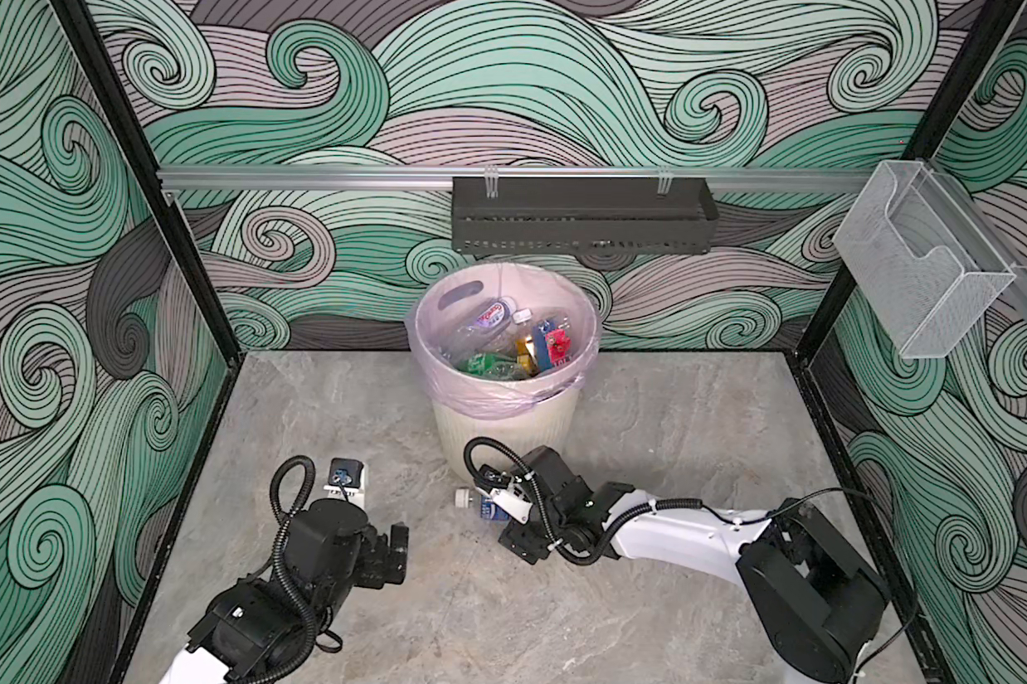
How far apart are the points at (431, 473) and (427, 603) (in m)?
0.232
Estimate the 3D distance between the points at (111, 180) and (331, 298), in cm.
39.7
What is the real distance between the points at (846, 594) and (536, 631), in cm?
47.1
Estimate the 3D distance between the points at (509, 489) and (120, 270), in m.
0.674
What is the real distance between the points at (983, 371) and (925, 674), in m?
0.431
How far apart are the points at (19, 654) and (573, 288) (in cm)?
86.0
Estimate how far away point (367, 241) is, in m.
1.089
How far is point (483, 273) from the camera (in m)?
0.950
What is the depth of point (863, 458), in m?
1.095
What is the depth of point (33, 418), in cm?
74.2
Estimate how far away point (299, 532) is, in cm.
54.2
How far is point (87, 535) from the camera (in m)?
0.845
